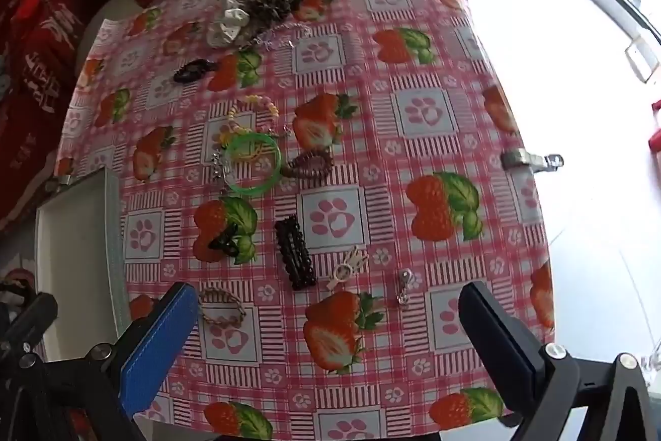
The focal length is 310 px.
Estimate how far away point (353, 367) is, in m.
0.286
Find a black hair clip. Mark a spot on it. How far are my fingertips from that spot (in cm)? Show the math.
Where the fingertips would meet: at (329, 282), depth ≈ 12.9 cm
Black hair clip: at (297, 259), depth ≈ 32.3 cm
Ahead = object depth - fingertip depth = 32.3 - 12.9 = 19.4 cm
Right of the fingertips ≈ -3.2 cm
Down from the fingertips ≈ 2.9 cm
Straight-line distance = √(ahead² + right² + down²) = √(19.4² + (-3.2)² + 2.9²) = 19.9 cm
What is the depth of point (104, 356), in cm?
6.2
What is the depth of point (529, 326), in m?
0.271
